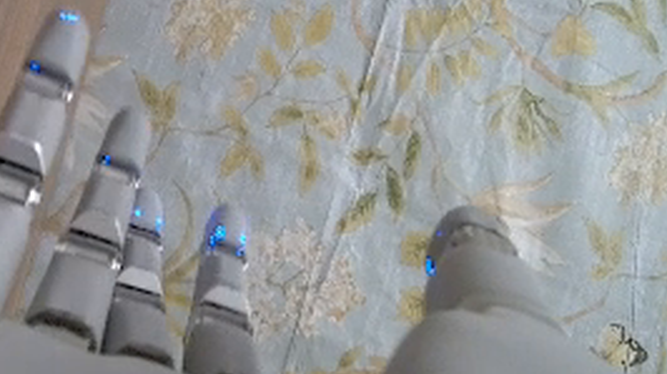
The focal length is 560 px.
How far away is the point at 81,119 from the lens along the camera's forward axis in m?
0.46

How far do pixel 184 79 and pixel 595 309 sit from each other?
16.80 inches

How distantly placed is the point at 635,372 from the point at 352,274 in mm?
278

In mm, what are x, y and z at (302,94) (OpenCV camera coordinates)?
(-33, -78, 525)

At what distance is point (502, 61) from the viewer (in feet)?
1.92

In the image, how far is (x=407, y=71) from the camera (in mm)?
557

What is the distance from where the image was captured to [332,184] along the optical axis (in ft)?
1.72

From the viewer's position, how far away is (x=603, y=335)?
585 mm

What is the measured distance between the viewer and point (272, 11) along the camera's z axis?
52.5 centimetres

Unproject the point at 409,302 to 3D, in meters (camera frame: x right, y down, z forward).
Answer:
(0.064, 0.098, 0.535)

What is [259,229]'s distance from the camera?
1.638ft

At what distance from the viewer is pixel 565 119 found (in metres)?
0.60

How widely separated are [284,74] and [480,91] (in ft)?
0.60

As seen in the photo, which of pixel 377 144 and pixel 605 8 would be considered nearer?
pixel 377 144

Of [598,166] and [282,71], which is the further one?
[598,166]

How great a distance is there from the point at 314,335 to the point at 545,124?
28.4 centimetres

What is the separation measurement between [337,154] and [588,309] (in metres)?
0.27

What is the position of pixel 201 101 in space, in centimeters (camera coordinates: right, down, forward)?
(-12.1, -7.1, 49.7)

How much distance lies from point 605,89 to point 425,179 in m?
0.19

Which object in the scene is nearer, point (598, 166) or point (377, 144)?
point (377, 144)

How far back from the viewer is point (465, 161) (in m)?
0.56
